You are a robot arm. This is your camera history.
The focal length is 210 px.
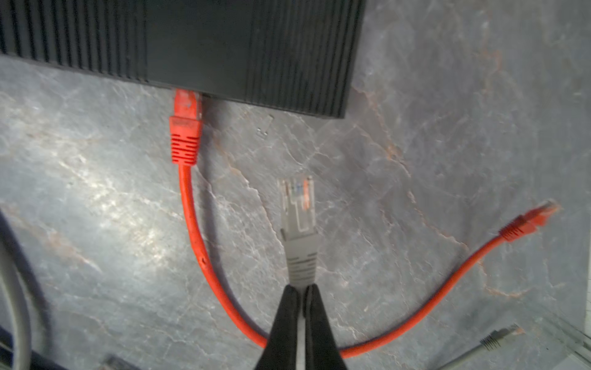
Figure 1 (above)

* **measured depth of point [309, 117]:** 0.13 m.
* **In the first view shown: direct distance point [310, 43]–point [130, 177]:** 0.12 m.
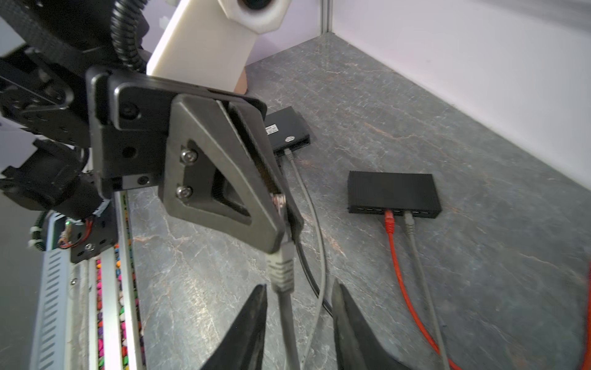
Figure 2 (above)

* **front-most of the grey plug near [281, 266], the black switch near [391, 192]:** The grey plug.
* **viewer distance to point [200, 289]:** 0.31 m.
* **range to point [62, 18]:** 0.11 m.
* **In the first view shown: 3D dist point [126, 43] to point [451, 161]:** 0.21 m.
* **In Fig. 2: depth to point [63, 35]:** 0.12 m.
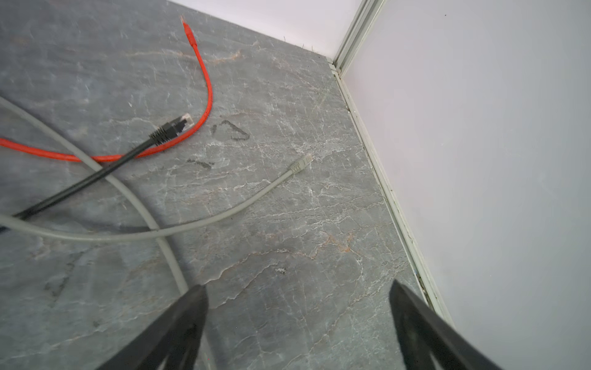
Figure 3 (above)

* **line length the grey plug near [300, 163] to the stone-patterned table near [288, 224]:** 0.08 m.
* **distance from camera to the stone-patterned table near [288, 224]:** 0.24 m.
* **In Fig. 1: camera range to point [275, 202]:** 0.14 m.
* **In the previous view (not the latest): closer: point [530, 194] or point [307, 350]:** Point [307, 350].
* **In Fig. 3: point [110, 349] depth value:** 0.14 m.
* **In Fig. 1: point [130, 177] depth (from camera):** 0.11 m.
